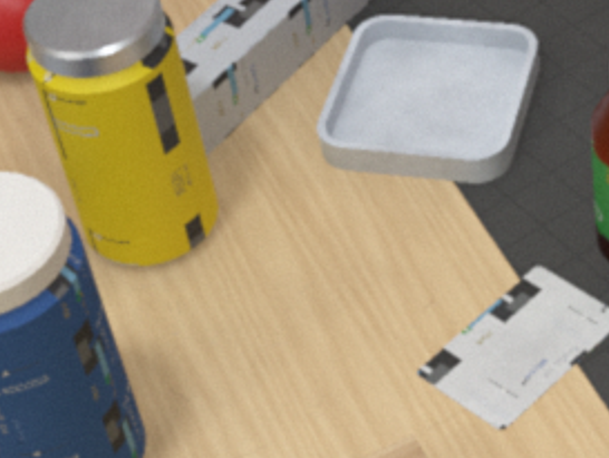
### Give the depth of the spot at pixel [500, 371] relative to the camera. Answer in a sentence.
In this image, the depth of the spot at pixel [500, 371] is roughly 85.6 centimeters.

### What depth does the camera see the box at [288, 10] at? Answer in a sentence.
From the look of it, the box at [288, 10] is 99.9 centimeters from the camera.

### Estimate how far from the lens the spot at pixel [404, 260] is. Answer in a sentence.
The spot at pixel [404, 260] is at a depth of 91.5 centimeters.

### depth of the spot at pixel [210, 184]
Answer in a sentence.
The z-distance from the camera to the spot at pixel [210, 184] is 93.5 centimeters.

